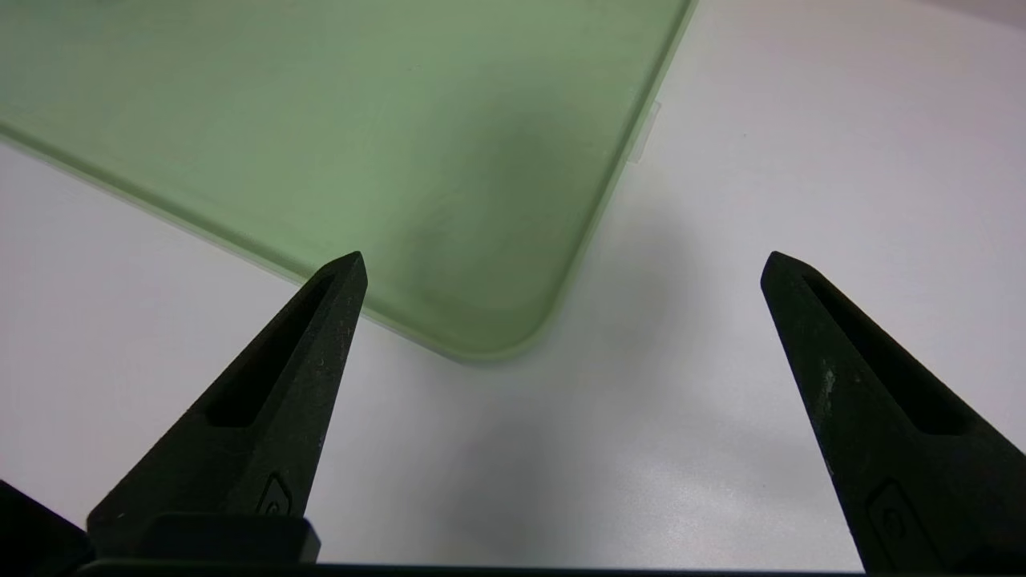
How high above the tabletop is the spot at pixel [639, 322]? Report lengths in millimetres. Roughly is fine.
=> 0 mm
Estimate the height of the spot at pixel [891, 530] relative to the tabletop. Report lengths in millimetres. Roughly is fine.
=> 143 mm
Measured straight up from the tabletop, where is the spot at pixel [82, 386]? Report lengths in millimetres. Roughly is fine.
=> 0 mm
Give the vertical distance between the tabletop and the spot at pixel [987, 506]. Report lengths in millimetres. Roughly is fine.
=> 155 mm
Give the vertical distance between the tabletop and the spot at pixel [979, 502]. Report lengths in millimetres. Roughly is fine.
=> 155 mm
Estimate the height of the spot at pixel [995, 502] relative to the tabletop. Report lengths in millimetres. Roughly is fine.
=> 155 mm
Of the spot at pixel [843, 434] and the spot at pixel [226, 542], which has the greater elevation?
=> the spot at pixel [226, 542]
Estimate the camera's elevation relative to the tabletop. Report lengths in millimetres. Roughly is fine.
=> 224 mm
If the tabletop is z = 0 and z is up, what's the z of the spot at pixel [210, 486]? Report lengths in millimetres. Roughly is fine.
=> 162 mm
